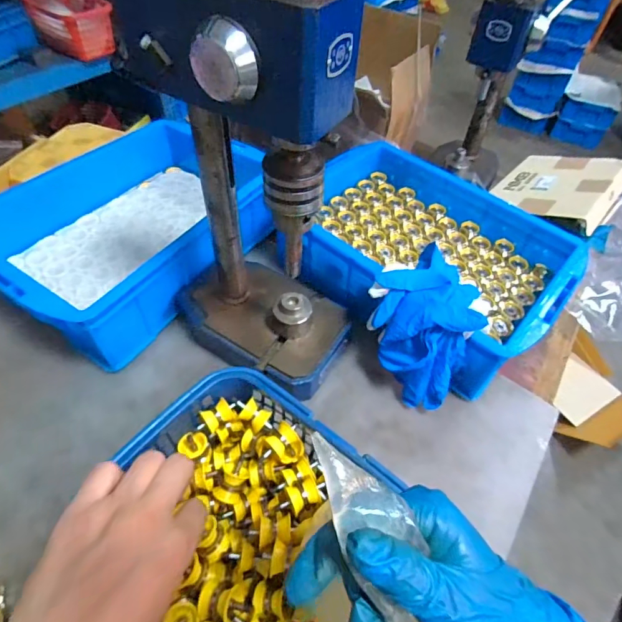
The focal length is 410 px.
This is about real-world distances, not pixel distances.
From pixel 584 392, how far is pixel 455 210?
75.7cm

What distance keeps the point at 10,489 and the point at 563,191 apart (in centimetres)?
80.4

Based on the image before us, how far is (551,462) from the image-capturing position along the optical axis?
98.1 cm

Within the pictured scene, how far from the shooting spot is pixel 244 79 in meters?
0.239

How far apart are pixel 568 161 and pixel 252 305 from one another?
0.626 meters

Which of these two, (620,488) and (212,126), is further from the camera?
(620,488)

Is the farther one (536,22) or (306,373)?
(536,22)

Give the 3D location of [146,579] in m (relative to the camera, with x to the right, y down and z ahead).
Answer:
(-0.086, 0.141, 0.233)

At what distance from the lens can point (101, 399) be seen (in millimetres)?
484

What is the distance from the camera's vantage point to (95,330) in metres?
0.426

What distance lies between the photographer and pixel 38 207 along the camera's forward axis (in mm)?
533

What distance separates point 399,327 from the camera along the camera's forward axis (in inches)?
17.09

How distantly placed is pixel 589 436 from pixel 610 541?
0.717 feet

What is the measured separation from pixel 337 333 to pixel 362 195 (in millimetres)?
246

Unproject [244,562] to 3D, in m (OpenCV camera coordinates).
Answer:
(-0.048, 0.183, 0.319)

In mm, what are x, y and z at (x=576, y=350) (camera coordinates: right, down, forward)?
(754, 108, 1150)

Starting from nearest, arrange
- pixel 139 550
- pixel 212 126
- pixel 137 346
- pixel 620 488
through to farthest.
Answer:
pixel 139 550
pixel 212 126
pixel 137 346
pixel 620 488

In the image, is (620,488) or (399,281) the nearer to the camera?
(399,281)

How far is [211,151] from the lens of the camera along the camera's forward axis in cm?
34.7

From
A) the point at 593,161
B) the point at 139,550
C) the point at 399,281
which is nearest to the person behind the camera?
the point at 139,550

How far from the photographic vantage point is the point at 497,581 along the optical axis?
0.208 meters

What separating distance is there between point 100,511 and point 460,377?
36.0cm

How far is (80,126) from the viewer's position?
106.3 centimetres
